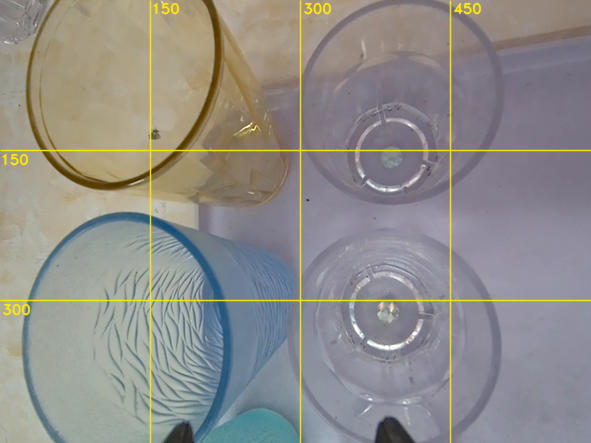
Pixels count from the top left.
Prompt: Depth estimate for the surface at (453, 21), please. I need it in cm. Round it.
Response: 16

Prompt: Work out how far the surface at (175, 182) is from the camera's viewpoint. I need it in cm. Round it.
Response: 14

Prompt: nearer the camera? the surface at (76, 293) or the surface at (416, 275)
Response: surface at (76, 293)

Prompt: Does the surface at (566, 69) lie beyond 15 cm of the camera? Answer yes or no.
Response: Yes

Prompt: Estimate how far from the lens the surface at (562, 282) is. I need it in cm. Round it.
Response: 22

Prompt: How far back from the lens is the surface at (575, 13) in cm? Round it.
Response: 23

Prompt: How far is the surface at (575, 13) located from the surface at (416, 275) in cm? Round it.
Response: 18

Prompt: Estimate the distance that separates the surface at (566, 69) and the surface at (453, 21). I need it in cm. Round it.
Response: 11

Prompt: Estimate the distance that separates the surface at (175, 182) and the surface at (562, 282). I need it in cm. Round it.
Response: 22

